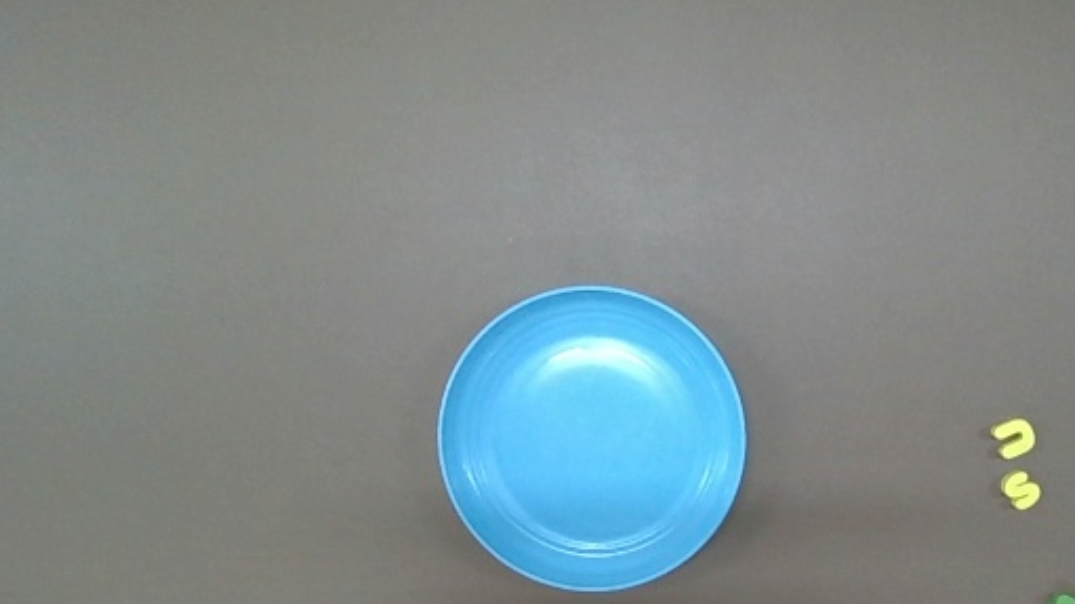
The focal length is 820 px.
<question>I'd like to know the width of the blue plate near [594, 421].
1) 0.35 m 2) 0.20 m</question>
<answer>2) 0.20 m</answer>
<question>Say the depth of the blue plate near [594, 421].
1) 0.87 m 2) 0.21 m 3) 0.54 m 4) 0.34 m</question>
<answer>3) 0.54 m</answer>
